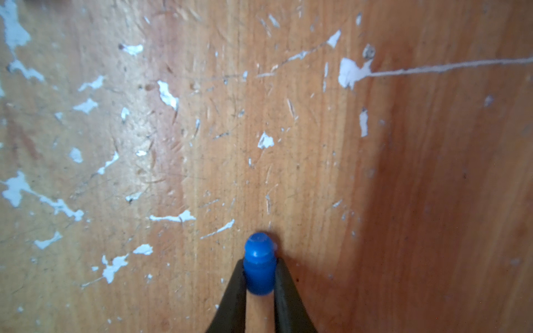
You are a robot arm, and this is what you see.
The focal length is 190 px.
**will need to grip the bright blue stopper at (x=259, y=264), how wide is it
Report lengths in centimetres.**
1.5 cm

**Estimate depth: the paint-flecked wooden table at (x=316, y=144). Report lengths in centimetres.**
8.5 cm

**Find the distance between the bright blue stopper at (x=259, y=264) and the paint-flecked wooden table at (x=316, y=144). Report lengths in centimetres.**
5.7 cm

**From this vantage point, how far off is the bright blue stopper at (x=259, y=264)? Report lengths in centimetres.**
8.3 cm

